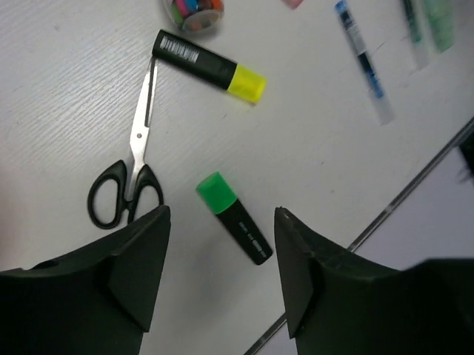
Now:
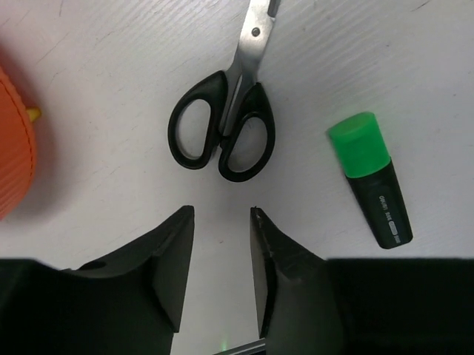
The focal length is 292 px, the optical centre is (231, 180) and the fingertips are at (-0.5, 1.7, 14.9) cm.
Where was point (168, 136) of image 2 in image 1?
[88, 207]
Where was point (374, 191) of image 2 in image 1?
[234, 218]
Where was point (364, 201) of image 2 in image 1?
[231, 229]
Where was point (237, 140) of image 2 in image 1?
[138, 203]
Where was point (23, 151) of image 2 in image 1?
out of view
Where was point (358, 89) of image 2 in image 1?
[207, 160]
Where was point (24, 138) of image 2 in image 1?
out of view
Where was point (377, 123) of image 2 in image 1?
[222, 176]
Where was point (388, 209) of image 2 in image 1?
[248, 231]
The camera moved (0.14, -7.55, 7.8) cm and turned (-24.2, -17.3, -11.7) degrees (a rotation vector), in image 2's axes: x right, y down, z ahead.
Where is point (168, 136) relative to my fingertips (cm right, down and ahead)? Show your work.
In image 1: (88, 207)
Lens distortion: small
Corrected for the turn = (88, 207) rotated by (24.2, 17.3, 11.7) degrees = (191, 63)
Shift in y = 63 - 136 = -73 px
Pixels from centre = 63 - 180 = -117 px
Depth = (focal length * move down - pixels from centre * move ahead) / shift = (292 * (-7.55) - (-117) * 7.8) / (-73) = (-2204.6 - (-912.6)) / (-73) = -1292 / (-73) = 17.7 cm
Right of the camera = (x - centre x) * depth / focal length = (168 - 231) * 17.7 / 292 = -3.8 cm
Down from the camera = (y - centre y) * depth / focal length = (136 - 180) * 17.7 / 292 = -2.7 cm
From the fingertips = (right, down, depth) - fingertips = (-3.8, -2.7, 17.7) - (-0.5, 1.7, 14.9) = (-3.3, -4.4, 2.8) cm
If I closed now, would that point be between the fingertips? no
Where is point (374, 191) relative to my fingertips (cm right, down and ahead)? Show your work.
In image 1: (234, 218)
Lens distortion: small
Corrected for the turn = (234, 218) rotated by (24.2, 17.3, 11.7) degrees = (333, 100)
Shift in y = 100 - 191 = -91 px
Pixels from centre = 100 - 180 = -80 px
Depth = (focal length * move down - pixels from centre * move ahead) / shift = (292 * (-7.55) - (-80) * 7.8) / (-91) = (-2204.6 - (-624)) / (-91) = -1580.6 / (-91) = 17.4 cm
Right of the camera = (x - centre x) * depth / focal length = (374 - 231) * 17.4 / 292 = 8.5 cm
Down from the camera = (y - centre y) * depth / focal length = (191 - 180) * 17.4 / 292 = 0.7 cm
From the fingertips = (right, down, depth) - fingertips = (8.5, 0.7, 17.4) - (-0.5, 1.7, 14.9) = (9.0, -1.0, 2.5) cm
If I closed now, would that point be between the fingertips? no
